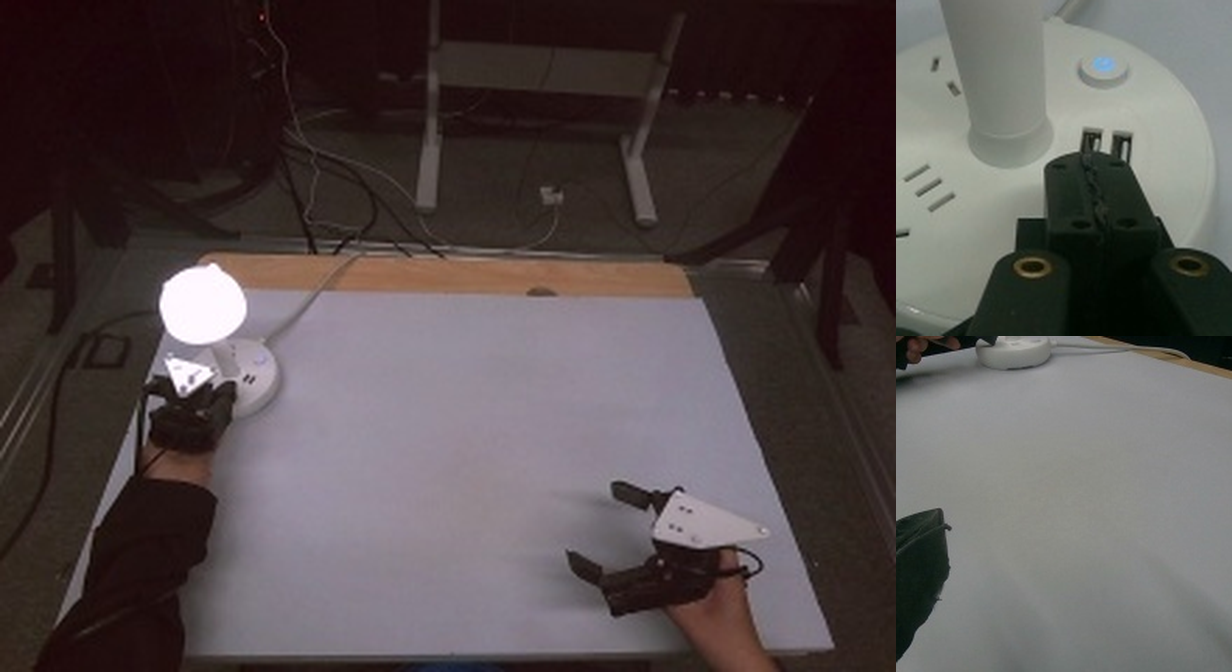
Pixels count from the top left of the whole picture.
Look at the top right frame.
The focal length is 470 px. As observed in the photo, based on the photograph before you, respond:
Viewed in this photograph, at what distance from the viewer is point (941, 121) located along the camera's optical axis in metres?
0.14

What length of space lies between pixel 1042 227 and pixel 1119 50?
91 millimetres

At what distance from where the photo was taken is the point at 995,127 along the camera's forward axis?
4.80 inches

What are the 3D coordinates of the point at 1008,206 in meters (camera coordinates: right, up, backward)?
(-0.015, -0.010, -0.123)

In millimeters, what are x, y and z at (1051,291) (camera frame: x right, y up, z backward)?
(-2, -18, -67)

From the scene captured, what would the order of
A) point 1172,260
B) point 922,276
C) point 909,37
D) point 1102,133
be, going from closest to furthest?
point 1172,260, point 922,276, point 1102,133, point 909,37

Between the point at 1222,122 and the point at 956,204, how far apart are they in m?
0.11

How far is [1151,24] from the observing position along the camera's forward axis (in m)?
0.22

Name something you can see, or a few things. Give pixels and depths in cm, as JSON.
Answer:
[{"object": "blue-lit button", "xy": [1100, 69], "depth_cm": 15.2}, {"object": "white stem", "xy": [986, 26], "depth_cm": 9.8}]

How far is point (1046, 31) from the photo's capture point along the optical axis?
16.9cm

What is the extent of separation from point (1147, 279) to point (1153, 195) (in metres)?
0.05

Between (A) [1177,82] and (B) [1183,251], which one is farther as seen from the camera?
(A) [1177,82]

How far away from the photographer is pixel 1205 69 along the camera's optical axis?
201 mm

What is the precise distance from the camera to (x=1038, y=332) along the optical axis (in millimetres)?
59

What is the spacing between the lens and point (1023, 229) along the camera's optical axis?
92 mm

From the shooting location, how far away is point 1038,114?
0.411ft

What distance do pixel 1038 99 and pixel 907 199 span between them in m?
0.04
